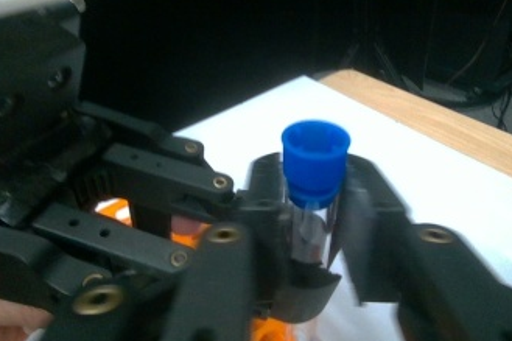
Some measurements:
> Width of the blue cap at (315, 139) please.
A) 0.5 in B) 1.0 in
A
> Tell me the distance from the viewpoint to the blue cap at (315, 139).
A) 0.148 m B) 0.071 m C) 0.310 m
B
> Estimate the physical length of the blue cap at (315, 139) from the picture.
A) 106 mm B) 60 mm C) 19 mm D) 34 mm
C
